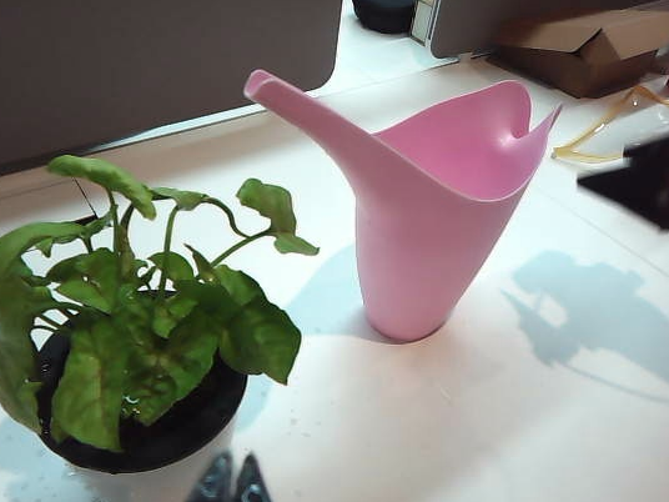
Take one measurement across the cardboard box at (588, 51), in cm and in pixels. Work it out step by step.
Actual span ~ 14.8 cm
Edge pixels: (585, 14), (593, 96)
Span in pixels = sqrt((593 - 585)**2 + (96 - 14)**2) = 82 px
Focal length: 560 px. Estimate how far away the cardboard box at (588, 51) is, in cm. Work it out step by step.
Distance = focal length * actual span / span in pixels = 560 * 14.8 / 82 = 101.1 cm
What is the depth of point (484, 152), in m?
0.500
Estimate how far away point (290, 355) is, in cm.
29.2
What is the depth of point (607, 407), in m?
0.506
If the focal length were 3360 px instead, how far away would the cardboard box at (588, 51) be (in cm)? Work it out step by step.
Distance = focal length * actual span / span in pixels = 3360 * 14.8 / 82 = 606.4 cm
